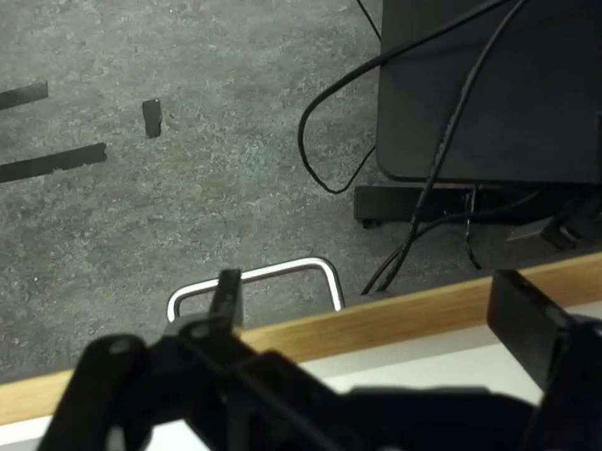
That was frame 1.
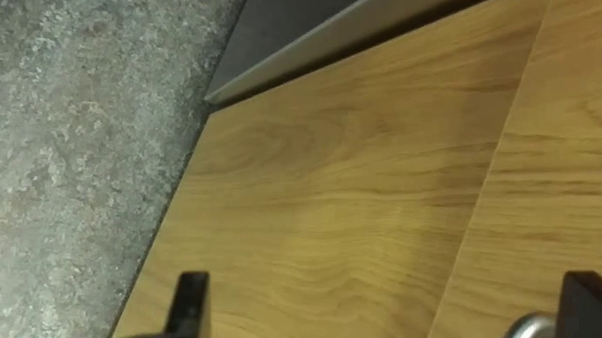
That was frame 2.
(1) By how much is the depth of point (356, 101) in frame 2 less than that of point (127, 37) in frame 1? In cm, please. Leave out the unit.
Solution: 71.3
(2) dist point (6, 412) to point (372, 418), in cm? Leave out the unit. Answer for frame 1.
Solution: 20.6
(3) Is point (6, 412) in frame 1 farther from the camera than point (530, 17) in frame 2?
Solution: no
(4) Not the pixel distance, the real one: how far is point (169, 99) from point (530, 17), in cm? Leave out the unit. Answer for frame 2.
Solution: 67.2
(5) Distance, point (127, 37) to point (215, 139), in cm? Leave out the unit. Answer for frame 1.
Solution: 38.0
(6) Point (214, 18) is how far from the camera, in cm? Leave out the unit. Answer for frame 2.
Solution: 95.8
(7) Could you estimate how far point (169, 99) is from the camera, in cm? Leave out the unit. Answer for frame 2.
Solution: 92.7
